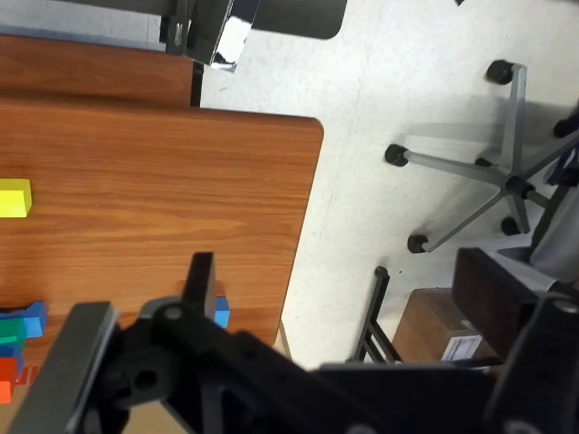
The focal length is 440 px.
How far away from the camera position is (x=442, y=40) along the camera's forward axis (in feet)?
4.105

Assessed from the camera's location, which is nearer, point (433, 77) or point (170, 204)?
point (170, 204)

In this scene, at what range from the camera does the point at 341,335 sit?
1783 millimetres

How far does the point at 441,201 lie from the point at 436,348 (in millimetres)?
547

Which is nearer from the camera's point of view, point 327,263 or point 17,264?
point 17,264

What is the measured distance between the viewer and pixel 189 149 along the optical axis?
46.0 centimetres

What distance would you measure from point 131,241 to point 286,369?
1.443ft

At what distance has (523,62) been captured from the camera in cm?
135.8

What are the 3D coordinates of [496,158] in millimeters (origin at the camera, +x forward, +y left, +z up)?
(1515, -685, 196)

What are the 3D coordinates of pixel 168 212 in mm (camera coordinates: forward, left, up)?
(485, 135, 5)

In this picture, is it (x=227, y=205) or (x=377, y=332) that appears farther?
(x=377, y=332)

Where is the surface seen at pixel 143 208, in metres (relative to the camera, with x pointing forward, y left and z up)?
(0.474, 0.160, 0.009)

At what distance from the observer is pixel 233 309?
0.577 m

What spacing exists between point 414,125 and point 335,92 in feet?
0.948

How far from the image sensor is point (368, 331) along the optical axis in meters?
1.757

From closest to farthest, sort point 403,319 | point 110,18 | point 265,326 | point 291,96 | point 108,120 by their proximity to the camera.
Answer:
point 108,120 → point 265,326 → point 110,18 → point 291,96 → point 403,319

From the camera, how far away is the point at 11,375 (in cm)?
40.5

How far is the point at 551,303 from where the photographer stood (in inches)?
4.60

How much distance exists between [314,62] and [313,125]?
75.8 cm

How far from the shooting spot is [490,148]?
1.491 m

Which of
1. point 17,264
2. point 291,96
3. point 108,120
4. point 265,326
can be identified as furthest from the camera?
point 291,96

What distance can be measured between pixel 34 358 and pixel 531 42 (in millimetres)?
1461

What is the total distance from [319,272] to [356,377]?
1.497 m
